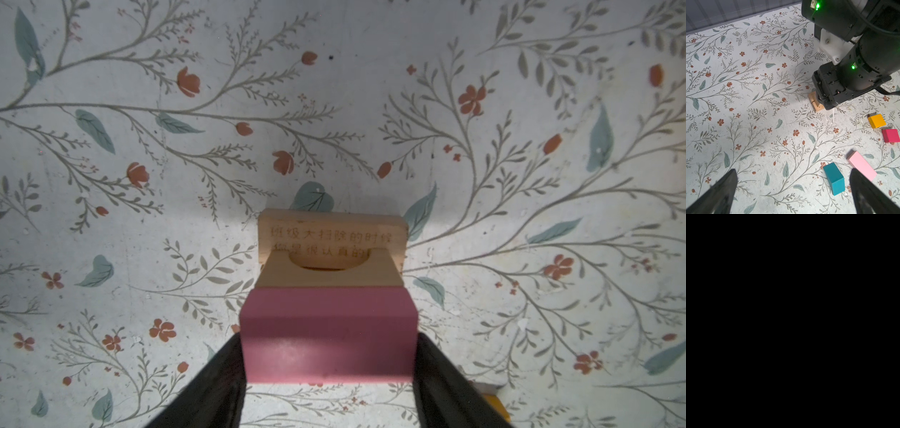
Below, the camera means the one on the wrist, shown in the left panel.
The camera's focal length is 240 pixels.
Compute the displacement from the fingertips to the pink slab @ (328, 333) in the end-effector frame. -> Right: 0.0 centimeters, up: 1.7 centimeters, back: 0.8 centimeters
